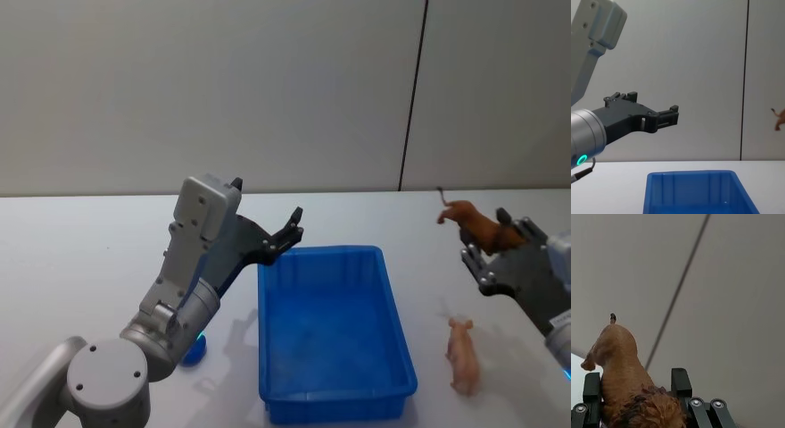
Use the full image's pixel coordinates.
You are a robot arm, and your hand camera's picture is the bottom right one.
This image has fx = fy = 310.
Prompt: The brown animal near [627, 386] is how far from the camera?
Response: 14.8 cm

Prompt: the camera and the point at [610, 274] more than 20 cm apart? Answer yes or no.
Response: yes

Prompt: how far away is the point at [764, 255] from the camera in this shot
Response: 47.3 cm

Prompt: Taking 40 cm as the threshold, is the point at [710, 362] beyond it from the camera? Answer yes or no.
Response: yes

Prompt: Tell me whether the point at [699, 378] is closer to the camera than the point at [642, 393]. Answer yes or no.
Response: no

Prompt: Find the depth of the point at [747, 365].
Response: 53.1 cm

